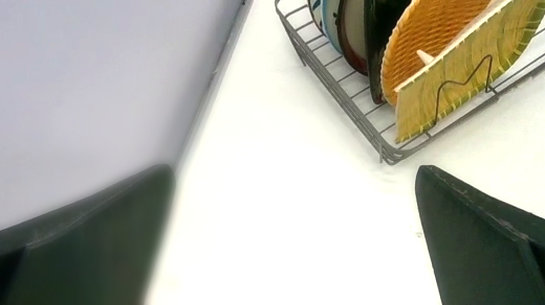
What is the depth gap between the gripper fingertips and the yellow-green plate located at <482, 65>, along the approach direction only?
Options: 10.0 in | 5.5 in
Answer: 10.0 in
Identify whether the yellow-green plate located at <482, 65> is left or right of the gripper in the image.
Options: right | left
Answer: right
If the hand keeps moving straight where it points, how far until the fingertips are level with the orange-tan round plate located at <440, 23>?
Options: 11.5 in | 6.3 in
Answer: 11.5 in
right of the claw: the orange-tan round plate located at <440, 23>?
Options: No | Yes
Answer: Yes
